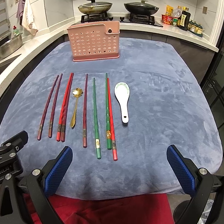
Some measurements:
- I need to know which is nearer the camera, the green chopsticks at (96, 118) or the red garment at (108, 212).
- The red garment.
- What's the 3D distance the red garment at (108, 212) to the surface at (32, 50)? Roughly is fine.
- About 74 cm.
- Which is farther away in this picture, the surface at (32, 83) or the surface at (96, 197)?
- The surface at (32, 83).
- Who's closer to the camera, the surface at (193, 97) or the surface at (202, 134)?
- The surface at (202, 134).
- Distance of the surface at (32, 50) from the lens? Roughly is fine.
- About 46 cm.
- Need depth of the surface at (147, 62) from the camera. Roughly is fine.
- About 41 cm.
